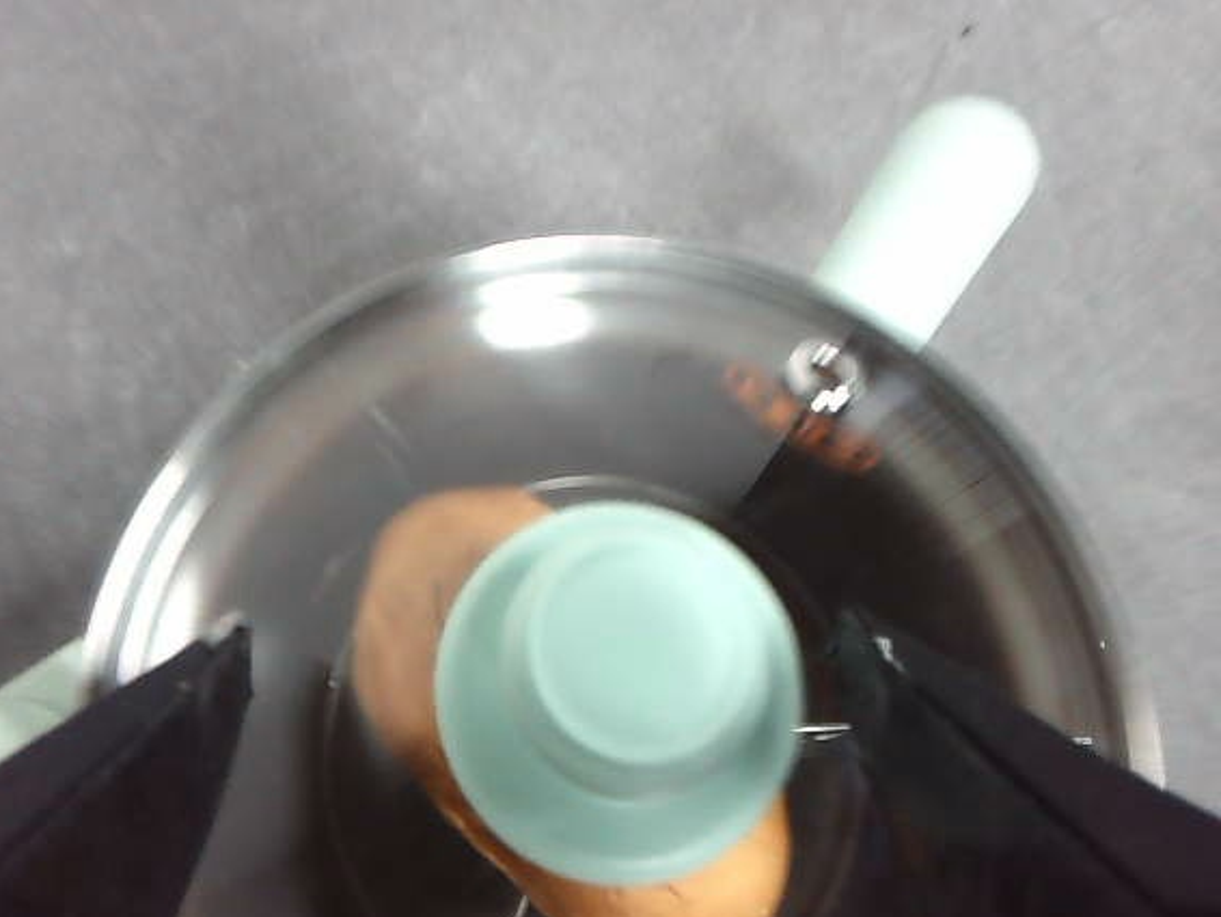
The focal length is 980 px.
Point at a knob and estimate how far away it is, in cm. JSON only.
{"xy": [618, 685], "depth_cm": 11.2}
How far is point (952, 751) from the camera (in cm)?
9.3
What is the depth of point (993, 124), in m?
0.222
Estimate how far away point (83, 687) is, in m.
0.147
